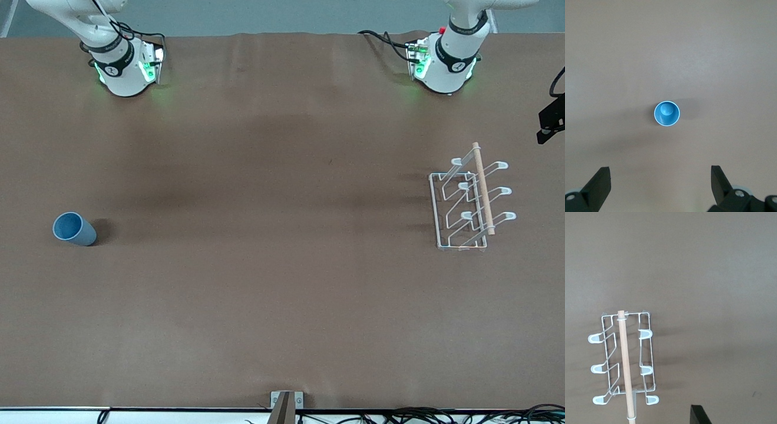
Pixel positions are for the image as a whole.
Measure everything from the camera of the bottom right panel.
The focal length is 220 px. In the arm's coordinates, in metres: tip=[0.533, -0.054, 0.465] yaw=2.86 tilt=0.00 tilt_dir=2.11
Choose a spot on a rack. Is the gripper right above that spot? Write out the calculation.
Rack: at (624, 367)
Spot straight below the gripper: (634, 341)
Gap right in the image ≈ -0.020 m
Gap up in the image ≈ -0.031 m
Image right, in the arm's axes = (cos(yaw), sin(yaw)) = (cos(2.86), sin(2.86)) = (-0.961, 0.278)
Image up, in the arm's axes = (-sin(yaw), cos(yaw)) = (-0.278, -0.961)
Move = gap right × image right + gap up × image up = -0.020 × (-0.961, 0.278) + (-0.031) × (-0.278, -0.961) = (0.028, 0.024) m
Target = tip + move = (0.533, -0.054) + (0.028, 0.024) = (0.561, -0.030) m
Length of the move = √(0.028² + 0.024²) = 0.037 m
Lined up (within 0.02 m)? 0.037 ≥ 0.02, so no
